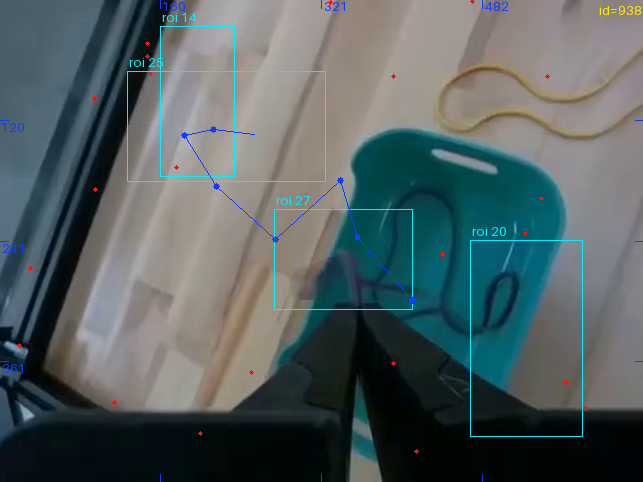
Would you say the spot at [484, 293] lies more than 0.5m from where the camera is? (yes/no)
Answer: no
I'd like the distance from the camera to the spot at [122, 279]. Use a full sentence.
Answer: The spot at [122, 279] is at a depth of 0.332m.
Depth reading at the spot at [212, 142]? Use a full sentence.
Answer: From the viewpoint of this photo, the spot at [212, 142] is 0.318m away.
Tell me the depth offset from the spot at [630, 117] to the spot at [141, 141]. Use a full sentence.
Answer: The depth gap between the spot at [630, 117] and the farther spot at [141, 141] is 0.101m.
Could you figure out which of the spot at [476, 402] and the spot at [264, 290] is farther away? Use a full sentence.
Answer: Depth comparison of the spot at [476, 402] and the spot at [264, 290]: the farther is the spot at [264, 290].
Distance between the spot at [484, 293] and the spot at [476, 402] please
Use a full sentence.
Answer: The spot at [484, 293] and the spot at [476, 402] are 0.202m apart.
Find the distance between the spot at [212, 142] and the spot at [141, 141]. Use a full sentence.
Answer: Measured point to point, the spot at [212, 142] and the spot at [141, 141] are 0.065m apart.
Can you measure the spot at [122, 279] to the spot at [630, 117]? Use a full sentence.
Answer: The segment joining the spot at [122, 279] and the spot at [630, 117] has a length of 0.350m.
